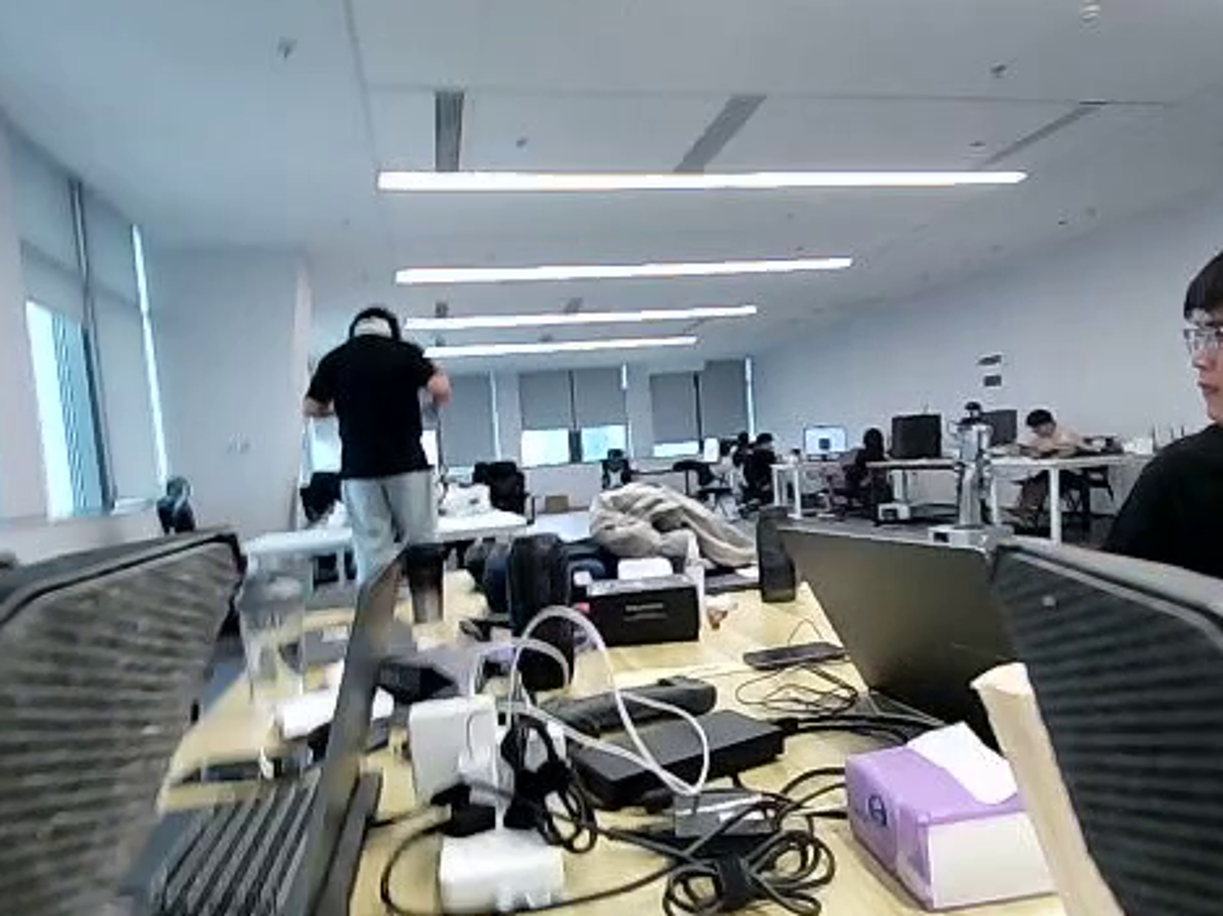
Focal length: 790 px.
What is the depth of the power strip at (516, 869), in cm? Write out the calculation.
True size ≈ 8.8 cm
Endpoints: (439, 875), (561, 866)
Size in pixels = √((561 − 439)² + (875 − 866)²) = 122 px
Depth = focal length × true size / size in pixels = 790 × 8.8 / 122 = 57.0 cm
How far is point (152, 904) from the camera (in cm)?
55.2
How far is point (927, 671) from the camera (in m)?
0.817
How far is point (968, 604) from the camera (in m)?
0.678
